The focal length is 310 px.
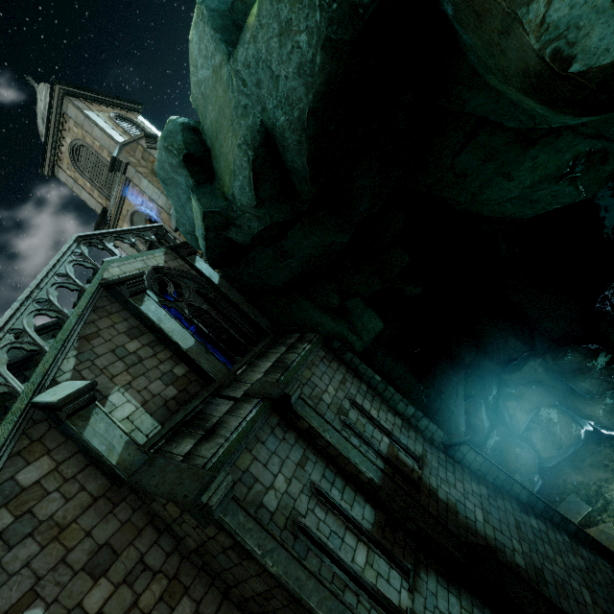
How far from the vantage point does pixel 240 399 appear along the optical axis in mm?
8000

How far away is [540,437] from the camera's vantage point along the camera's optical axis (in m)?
16.4

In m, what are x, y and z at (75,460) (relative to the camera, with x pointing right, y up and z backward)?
(-4.52, -3.01, -5.99)

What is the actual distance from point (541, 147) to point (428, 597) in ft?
34.8

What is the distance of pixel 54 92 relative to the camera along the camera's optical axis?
17.0 m

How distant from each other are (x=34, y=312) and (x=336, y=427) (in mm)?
8391

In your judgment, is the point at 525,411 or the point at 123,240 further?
the point at 525,411

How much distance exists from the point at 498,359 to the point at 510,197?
491 inches

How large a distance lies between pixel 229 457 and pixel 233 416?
104 centimetres

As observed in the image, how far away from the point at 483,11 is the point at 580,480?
1957cm

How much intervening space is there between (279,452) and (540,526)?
1007 cm

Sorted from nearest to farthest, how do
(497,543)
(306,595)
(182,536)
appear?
1. (306,595)
2. (182,536)
3. (497,543)

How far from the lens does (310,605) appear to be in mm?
5109

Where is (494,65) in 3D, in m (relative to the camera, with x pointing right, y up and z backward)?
(2.60, 3.34, -4.25)

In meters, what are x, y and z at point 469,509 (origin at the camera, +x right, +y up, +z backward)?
(5.10, -6.37, -9.63)

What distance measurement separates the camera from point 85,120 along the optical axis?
17172 millimetres

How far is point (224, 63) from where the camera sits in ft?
19.4

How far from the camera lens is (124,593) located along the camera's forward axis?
515 cm

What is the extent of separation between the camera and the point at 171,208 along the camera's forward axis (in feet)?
52.6

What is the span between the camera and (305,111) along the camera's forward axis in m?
5.34

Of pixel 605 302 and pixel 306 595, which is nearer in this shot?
pixel 306 595

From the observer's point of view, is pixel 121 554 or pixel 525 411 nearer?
pixel 121 554

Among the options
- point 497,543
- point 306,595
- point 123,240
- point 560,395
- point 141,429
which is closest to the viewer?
point 306,595
